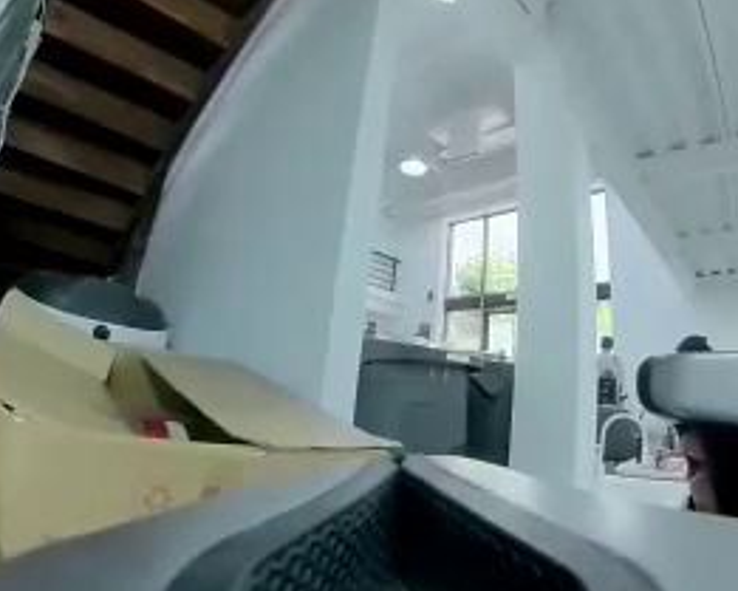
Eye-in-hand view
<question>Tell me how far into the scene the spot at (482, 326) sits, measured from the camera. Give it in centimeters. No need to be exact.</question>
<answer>431 cm</answer>
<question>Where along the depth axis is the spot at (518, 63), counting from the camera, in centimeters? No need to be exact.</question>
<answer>169 cm</answer>
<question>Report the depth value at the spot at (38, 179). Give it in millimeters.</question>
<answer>1642 mm</answer>
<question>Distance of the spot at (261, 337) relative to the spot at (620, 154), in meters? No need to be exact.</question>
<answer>2.66 m</answer>
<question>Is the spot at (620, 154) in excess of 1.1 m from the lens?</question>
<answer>yes</answer>
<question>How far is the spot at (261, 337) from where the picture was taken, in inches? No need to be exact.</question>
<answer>43 in</answer>
